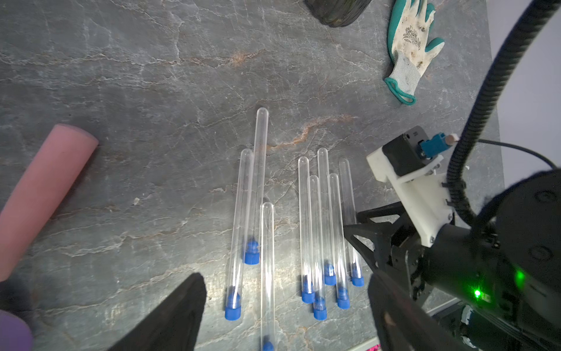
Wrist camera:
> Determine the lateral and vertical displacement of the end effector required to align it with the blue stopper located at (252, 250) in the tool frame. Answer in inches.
1.2 inches left / 2.8 inches down.
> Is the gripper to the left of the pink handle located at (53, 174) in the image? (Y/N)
N.
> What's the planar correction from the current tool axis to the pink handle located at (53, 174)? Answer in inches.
6.4 inches left / 1.0 inches up.
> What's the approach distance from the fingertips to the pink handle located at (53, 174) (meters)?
Approximately 0.062 meters.
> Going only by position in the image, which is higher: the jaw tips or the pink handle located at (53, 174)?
The pink handle located at (53, 174).
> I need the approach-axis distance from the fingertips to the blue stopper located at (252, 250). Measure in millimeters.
Approximately 86 millimeters.
